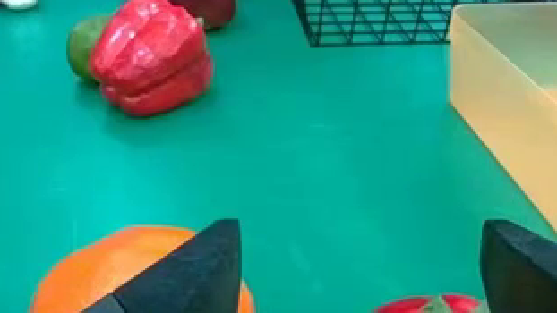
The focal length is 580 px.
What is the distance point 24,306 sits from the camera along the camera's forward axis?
259 mm

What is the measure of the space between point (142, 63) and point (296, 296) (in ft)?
0.617

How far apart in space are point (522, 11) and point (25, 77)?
36.4 centimetres

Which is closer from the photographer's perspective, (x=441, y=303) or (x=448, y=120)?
(x=441, y=303)

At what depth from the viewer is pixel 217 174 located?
1.119ft

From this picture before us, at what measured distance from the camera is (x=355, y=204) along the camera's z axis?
12.58 inches

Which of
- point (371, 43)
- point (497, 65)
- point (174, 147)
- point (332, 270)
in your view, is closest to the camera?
point (332, 270)

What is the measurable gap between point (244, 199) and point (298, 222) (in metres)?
0.035

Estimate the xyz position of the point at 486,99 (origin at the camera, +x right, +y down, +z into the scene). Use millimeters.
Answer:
(130, -36, 356)

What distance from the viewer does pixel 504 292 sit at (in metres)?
0.100

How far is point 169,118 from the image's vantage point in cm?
39.4

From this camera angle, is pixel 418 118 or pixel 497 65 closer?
pixel 497 65

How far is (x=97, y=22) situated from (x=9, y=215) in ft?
0.543

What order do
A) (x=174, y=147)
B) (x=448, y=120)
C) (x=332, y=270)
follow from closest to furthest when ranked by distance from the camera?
(x=332, y=270) → (x=174, y=147) → (x=448, y=120)

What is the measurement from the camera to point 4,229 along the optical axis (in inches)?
11.82

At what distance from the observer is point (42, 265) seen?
28.0 centimetres

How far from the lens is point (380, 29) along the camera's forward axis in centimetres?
53.4

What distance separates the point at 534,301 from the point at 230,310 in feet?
0.155

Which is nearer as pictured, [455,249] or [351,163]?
[455,249]

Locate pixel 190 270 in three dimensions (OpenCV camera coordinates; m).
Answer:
(-0.012, 0.016, 0.084)

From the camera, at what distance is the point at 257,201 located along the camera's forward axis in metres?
0.322

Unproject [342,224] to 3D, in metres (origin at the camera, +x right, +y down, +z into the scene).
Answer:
(0.034, 0.036, 0.305)

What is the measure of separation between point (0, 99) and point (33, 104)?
26mm
